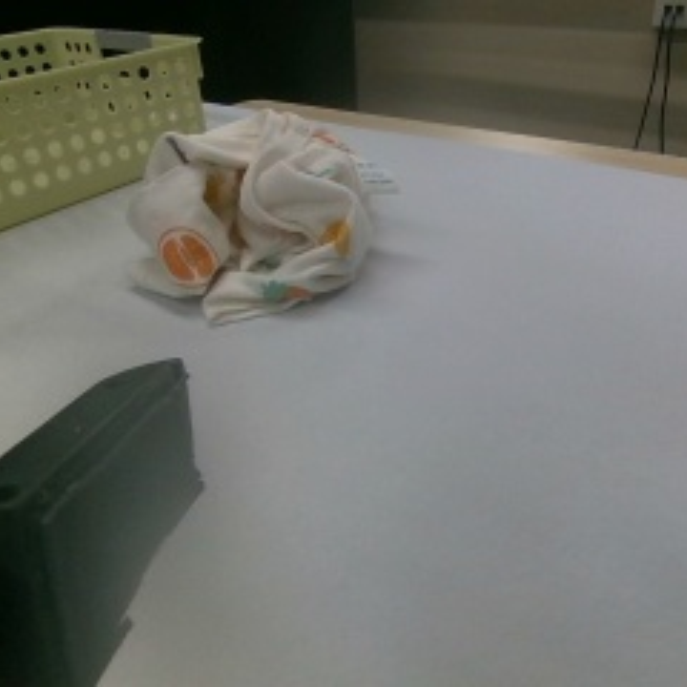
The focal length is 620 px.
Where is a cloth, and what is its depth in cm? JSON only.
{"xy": [247, 213], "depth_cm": 28.7}
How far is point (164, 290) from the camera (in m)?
0.297
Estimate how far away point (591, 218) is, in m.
0.356
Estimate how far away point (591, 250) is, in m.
0.326
